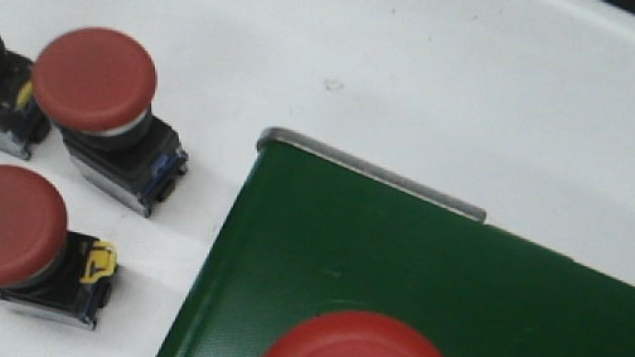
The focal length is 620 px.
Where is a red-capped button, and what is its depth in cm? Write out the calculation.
Location: (3, 211)
Opposite edges: (5, 165), (5, 285)
Apparent span = 285 - 165 = 120 px
True span ≈ 3.6 cm
Distance = focal length · true span / apparent span = 620 · 3.6 / 120 = 18.6 cm
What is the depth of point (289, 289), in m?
0.19
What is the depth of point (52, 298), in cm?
21.1
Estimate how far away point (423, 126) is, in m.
0.29
